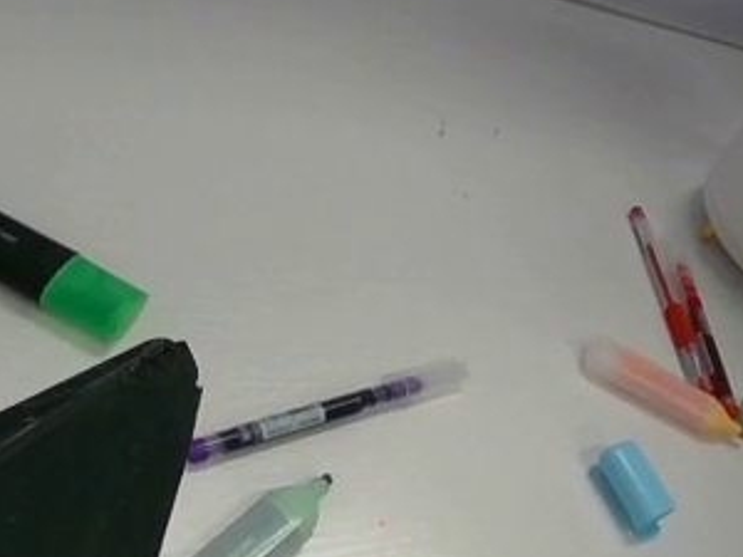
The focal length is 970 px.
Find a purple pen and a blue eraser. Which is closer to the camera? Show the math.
Purple pen: pixel (320, 417), depth ≈ 39.8 cm
Blue eraser: pixel (632, 486), depth ≈ 45.6 cm
Compare the depths: 39.8 < 45.6
Closer to the camera: purple pen
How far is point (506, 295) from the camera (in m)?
0.522
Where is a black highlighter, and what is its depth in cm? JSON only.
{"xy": [3, 246], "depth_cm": 36.7}
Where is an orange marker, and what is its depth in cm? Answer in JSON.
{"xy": [655, 387], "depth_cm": 51.8}
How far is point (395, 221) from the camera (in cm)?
51.5
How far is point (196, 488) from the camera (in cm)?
35.8
